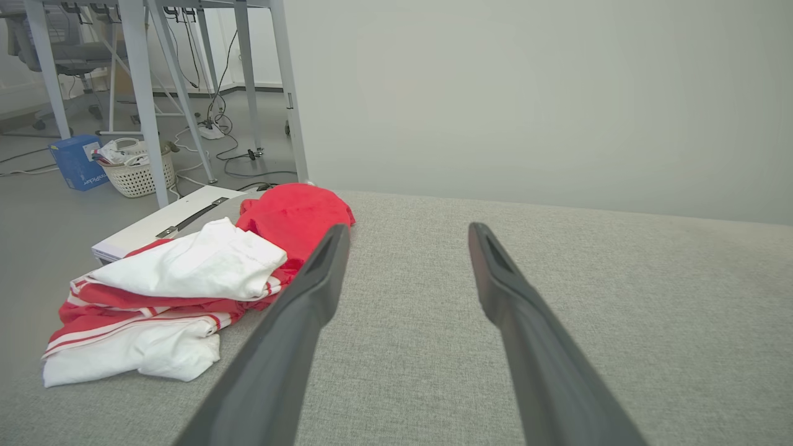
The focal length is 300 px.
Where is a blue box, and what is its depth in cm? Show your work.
Location: (83, 174)
Edge pixels: (72, 137), (91, 187)
Span in the image = sqrt((91 - 72)^2 + (187 - 137)^2) = 53 px
Physical span: about 20.9 cm
Depth = focal length * physical span / span in the image = 300 * 20.9 / 53 = 118.3 cm
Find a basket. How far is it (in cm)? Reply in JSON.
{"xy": [131, 177], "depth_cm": 111.9}
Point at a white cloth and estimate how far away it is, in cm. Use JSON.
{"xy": [219, 262], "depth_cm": 22.3}
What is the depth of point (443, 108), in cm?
60.5
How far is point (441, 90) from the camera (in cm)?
58.8
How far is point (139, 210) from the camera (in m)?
1.093
